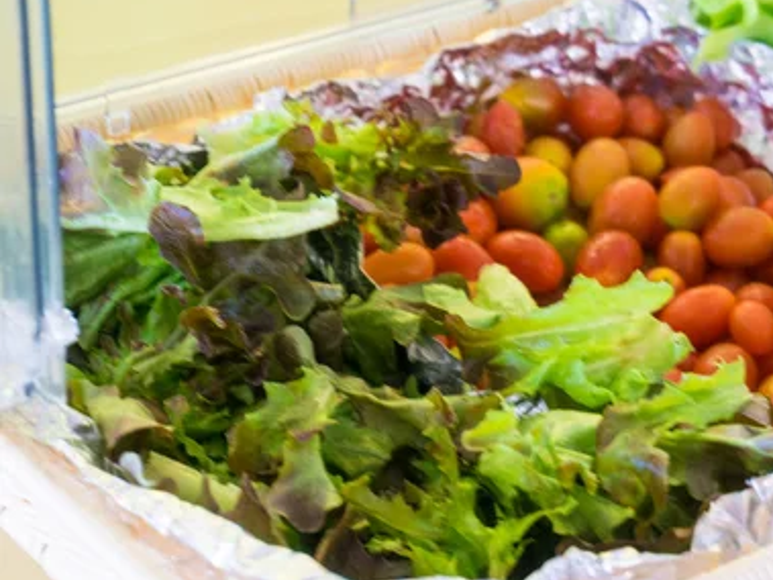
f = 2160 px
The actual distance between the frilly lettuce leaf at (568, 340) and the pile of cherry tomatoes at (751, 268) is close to 18.1 cm.
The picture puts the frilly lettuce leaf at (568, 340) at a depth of 75.9 cm.
